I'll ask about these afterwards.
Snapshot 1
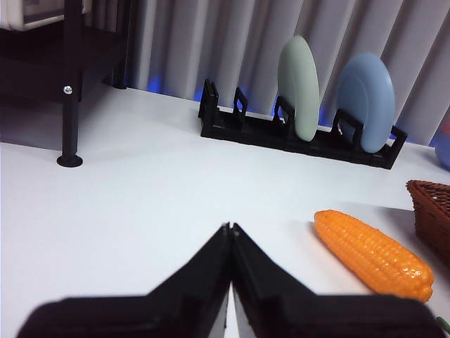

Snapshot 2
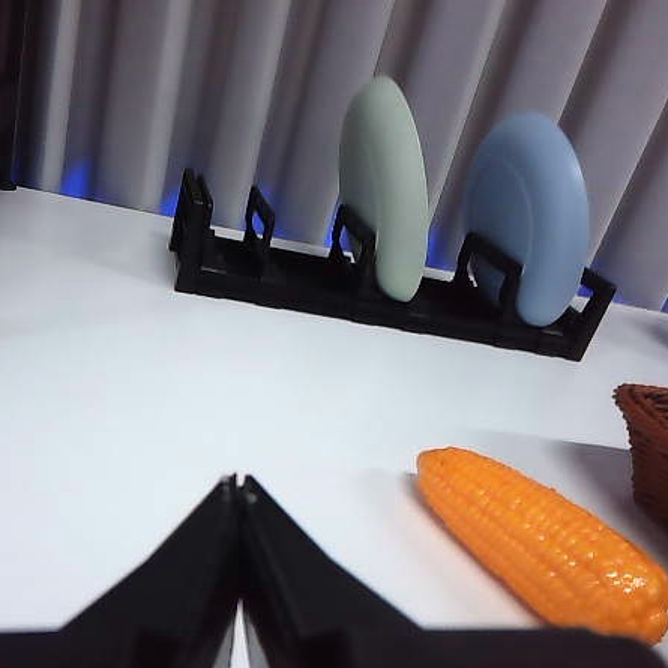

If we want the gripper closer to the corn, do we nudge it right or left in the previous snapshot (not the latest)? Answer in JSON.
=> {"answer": "right"}
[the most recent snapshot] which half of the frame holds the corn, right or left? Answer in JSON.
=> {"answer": "right"}
